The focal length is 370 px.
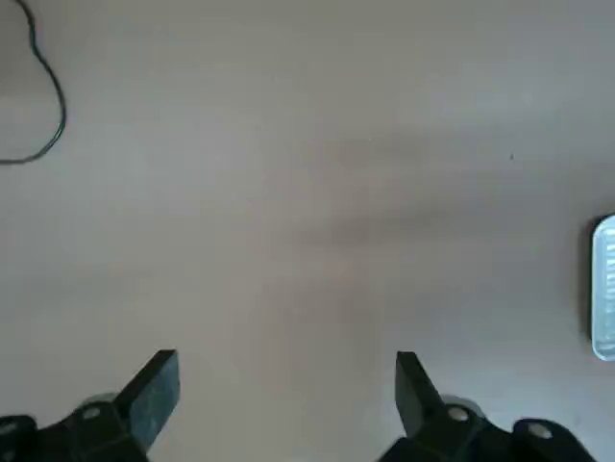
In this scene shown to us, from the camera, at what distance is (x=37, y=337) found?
476 millimetres

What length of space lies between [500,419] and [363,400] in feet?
0.656

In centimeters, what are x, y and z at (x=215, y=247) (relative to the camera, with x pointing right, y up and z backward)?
(-11.5, -1.4, -45.8)

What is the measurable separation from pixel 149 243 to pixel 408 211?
12.59 inches

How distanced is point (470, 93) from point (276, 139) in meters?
0.231

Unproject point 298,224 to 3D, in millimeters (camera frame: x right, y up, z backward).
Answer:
(-13, 14, -455)

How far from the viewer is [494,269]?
1.565 feet

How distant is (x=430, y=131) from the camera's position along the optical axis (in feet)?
1.432

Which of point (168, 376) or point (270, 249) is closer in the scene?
point (168, 376)

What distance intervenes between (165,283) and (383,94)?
13.68 inches

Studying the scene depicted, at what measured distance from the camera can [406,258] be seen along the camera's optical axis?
46.9 cm

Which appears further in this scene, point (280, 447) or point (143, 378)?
point (280, 447)

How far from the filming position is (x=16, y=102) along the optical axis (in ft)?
1.361

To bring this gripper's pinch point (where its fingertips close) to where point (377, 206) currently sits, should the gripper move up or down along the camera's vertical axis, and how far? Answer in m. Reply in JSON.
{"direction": "up", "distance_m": 0.087}

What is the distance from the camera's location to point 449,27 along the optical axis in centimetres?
41.2

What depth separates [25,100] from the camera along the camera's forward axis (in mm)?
415

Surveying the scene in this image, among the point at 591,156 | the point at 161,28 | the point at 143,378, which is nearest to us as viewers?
the point at 143,378

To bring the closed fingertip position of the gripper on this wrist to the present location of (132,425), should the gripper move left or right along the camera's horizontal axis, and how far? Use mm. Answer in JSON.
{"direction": "left", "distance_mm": 43}

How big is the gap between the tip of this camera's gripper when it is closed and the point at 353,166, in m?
0.322

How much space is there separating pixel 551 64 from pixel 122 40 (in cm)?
48.3

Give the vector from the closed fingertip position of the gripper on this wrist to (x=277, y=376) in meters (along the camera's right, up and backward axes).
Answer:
(-0.035, -0.138, -0.344)

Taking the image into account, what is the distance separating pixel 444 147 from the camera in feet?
1.447

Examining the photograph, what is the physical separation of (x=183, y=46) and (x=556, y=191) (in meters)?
0.473

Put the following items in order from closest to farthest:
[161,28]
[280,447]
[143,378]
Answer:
[143,378], [161,28], [280,447]

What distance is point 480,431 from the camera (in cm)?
9.1

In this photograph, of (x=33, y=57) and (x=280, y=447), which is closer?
(x=33, y=57)

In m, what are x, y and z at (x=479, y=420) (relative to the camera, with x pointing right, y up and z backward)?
(0.043, -0.047, -0.095)
